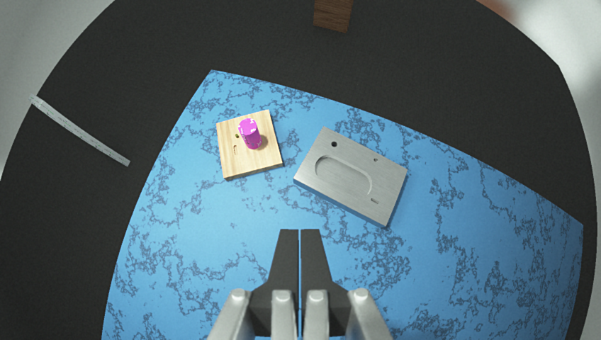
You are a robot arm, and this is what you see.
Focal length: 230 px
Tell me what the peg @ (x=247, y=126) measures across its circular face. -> Approx. 0.030 metres
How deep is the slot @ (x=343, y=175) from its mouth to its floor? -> Approx. 0.013 metres
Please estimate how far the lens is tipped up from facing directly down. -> Approx. 19°
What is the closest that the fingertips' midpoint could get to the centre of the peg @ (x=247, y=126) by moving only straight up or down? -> Approx. 0.193 metres
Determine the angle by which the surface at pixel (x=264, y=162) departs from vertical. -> Approx. 89°
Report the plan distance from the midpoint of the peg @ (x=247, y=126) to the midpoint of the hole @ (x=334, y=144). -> Approx. 0.142 metres
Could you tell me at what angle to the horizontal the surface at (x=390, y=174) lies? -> Approx. 0°
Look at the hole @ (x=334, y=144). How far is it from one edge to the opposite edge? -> Approx. 0.011 metres
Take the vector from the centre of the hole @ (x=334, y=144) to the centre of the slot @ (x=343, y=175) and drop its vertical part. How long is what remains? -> Approx. 0.058 metres
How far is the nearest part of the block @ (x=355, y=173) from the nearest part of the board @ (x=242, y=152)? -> Approx. 0.031 metres
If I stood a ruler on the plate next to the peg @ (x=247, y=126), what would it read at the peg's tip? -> Approx. 0.056 metres
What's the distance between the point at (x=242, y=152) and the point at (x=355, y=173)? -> Approx. 0.201 metres
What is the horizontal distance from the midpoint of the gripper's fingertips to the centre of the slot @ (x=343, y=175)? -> Approx. 0.130 metres
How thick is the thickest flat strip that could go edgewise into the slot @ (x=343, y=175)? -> Approx. 0.049 metres
